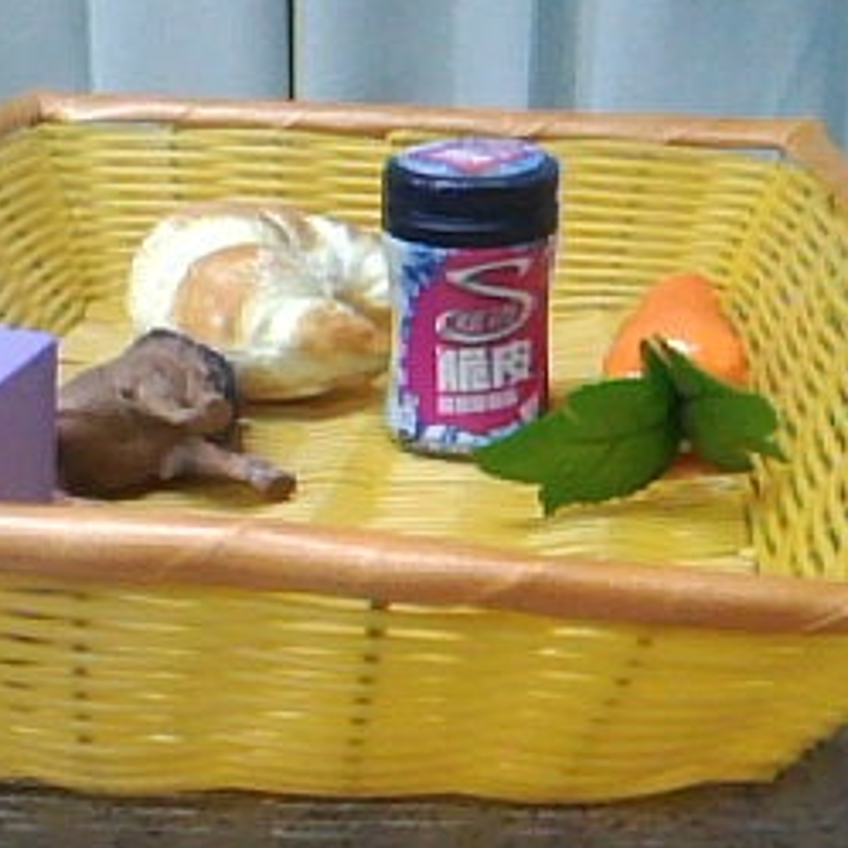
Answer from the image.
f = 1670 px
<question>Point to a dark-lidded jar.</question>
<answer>(475, 250)</answer>
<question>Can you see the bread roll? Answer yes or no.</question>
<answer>Yes.</answer>
